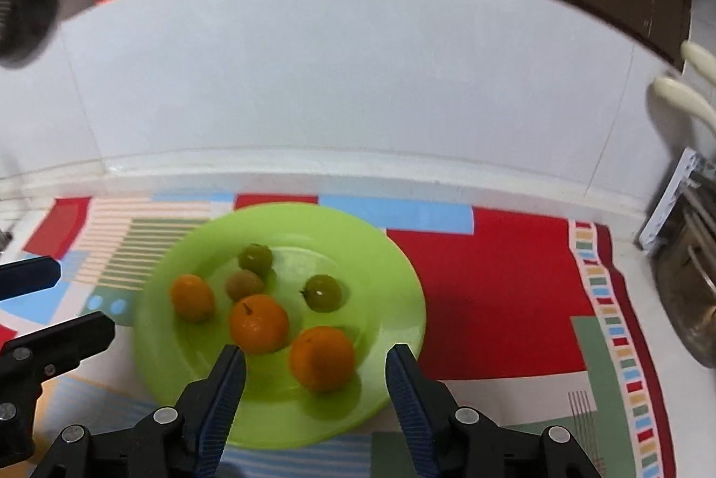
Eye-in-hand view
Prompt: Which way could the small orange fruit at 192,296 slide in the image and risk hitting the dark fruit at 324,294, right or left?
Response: right

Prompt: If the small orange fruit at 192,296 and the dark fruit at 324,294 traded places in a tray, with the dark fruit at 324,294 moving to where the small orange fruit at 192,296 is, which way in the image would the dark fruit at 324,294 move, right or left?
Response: left

